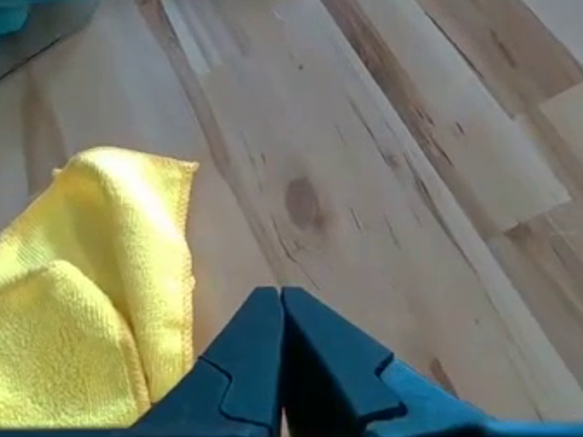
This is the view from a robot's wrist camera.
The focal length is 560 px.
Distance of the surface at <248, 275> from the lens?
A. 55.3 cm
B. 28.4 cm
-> B.
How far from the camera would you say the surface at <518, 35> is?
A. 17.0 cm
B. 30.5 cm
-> B.
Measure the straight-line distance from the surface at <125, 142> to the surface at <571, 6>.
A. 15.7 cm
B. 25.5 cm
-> B.
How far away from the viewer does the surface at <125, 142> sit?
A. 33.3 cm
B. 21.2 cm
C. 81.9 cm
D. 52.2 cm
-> A.
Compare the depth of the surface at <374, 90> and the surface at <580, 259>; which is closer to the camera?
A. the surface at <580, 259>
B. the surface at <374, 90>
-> A.
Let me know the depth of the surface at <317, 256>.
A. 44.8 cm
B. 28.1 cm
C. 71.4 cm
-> B.
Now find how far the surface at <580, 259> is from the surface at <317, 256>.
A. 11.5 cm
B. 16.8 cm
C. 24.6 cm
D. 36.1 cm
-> A.
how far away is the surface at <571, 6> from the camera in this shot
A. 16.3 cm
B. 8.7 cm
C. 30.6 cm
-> C.
